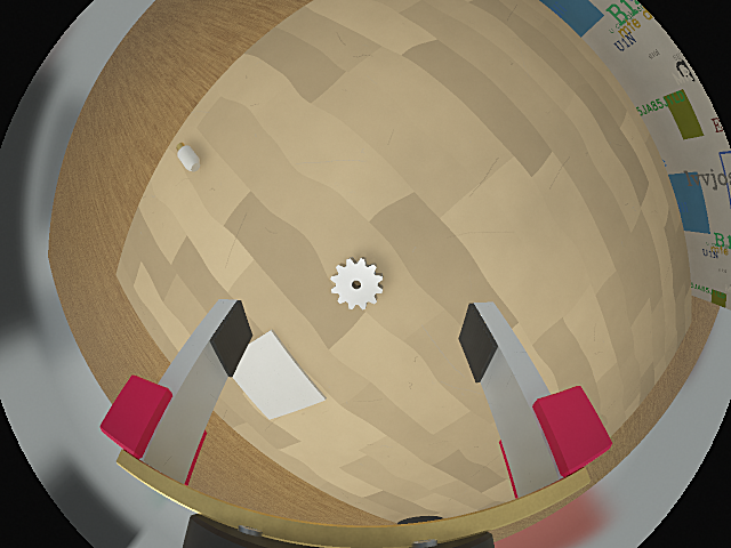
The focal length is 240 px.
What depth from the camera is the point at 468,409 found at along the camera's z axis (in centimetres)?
20.2

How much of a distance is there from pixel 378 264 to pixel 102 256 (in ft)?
8.642

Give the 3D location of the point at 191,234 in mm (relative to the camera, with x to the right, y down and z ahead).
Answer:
(-177, -40, 198)

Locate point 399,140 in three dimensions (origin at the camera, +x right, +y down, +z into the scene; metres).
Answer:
(0.026, -0.103, 0.165)

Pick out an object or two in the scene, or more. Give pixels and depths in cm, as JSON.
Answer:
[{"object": "gear", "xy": [353, 290], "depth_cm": 17.8}, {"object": "plug", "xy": [187, 156], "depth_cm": 16.7}, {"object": "tile", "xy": [274, 378], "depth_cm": 21.2}]

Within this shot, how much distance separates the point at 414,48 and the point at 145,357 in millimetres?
2432

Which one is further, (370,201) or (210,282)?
(210,282)

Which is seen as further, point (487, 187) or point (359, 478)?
point (359, 478)

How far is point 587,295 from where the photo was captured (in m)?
0.169

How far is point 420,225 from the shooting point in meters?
0.176

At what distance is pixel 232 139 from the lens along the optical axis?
0.578 feet

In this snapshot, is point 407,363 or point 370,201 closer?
point 370,201

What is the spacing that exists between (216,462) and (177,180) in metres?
2.687

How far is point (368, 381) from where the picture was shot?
8.09 inches

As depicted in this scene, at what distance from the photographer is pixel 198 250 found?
0.655 ft

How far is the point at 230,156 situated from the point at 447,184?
19.2cm

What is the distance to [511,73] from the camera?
13.8 cm

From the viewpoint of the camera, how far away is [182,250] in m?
0.202
